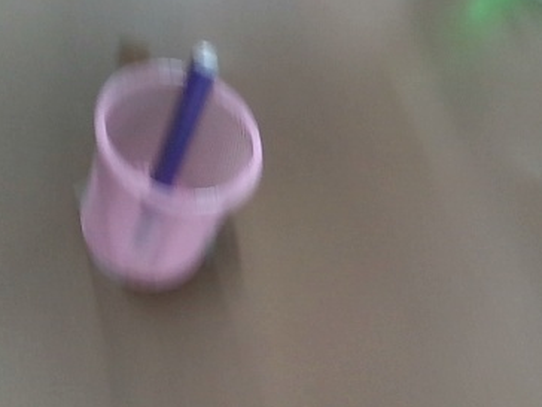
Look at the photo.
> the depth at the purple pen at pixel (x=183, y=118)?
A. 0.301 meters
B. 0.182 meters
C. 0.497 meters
A
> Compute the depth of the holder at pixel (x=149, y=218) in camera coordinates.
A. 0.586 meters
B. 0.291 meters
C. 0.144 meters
B
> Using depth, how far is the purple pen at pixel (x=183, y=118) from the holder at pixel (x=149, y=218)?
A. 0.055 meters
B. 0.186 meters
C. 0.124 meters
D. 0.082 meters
A
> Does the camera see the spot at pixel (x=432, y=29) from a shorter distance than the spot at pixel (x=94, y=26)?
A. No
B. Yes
A
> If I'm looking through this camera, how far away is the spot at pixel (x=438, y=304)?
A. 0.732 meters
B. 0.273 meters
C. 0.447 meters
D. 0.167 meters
C
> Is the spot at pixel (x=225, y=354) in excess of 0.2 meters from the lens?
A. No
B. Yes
B
